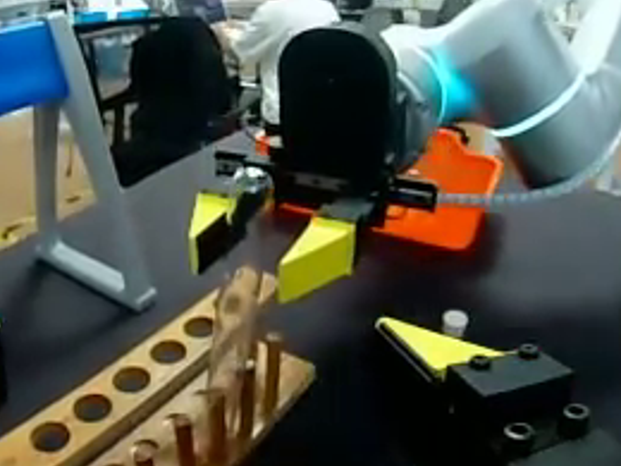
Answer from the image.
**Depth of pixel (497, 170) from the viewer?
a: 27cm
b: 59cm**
b

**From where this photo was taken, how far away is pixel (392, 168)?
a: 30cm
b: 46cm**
a

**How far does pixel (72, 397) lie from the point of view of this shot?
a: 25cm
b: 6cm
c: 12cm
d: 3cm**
a

